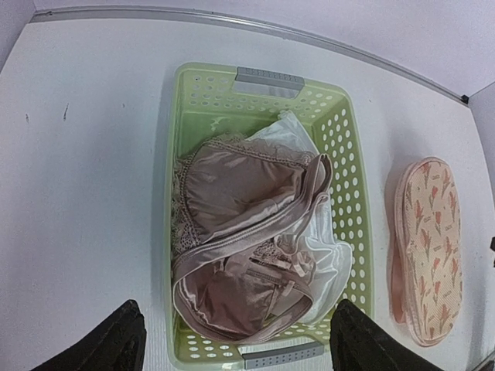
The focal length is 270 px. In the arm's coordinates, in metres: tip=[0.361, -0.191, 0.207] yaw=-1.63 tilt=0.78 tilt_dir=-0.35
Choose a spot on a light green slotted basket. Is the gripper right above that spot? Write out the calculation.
Light green slotted basket: at (215, 102)
Spot straight below the gripper: (195, 284)
Gap right in the picture: about 0.016 m
Gap up in the picture: about 0.203 m
Picture right, in the arm's axes = (cos(yaw), sin(yaw)) = (cos(-1.63), sin(-1.63)) = (-0.059, -0.998)
Picture up, in the arm's axes = (-sin(yaw), cos(yaw)) = (0.998, -0.059)
Move = gap right * picture right + gap up * picture up = 0.016 * (-0.059, -0.998) + 0.203 * (0.998, -0.059) = (0.202, -0.028) m
New position = tip + move = (0.361, -0.191) + (0.202, -0.028) = (0.563, -0.219) m
Length of the move = sqrt(0.202^2 + (-0.028)^2) = 0.204 m
Lined up (within 0.02 m)? 0.204 >= 0.02, so no
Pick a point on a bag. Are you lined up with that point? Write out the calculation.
Bag: at (427, 276)
Spot straight below the gripper: (195, 284)
Gap right in the picture: about 0.349 m
Gap up in the picture: about -0.023 m (measured parallel to the ground, though from here the point appears above the landing spot)
Picture right, in the arm's axes = (cos(yaw), sin(yaw)) = (cos(-1.63), sin(-1.63)) = (-0.059, -0.998)
Picture up, in the arm's axes = (-sin(yaw), cos(yaw)) = (0.998, -0.059)
Move = gap right * picture right + gap up * picture up = 0.349 * (-0.059, -0.998) + (-0.023) * (0.998, -0.059) = (-0.044, -0.347) m
New position = tip + move = (0.361, -0.191) + (-0.044, -0.347) = (0.317, -0.538) m
Length of the move = sqrt((-0.044)^2 + (-0.347)^2) = 0.350 m
Lined up (within 0.02 m)? 0.350 >= 0.02, so no
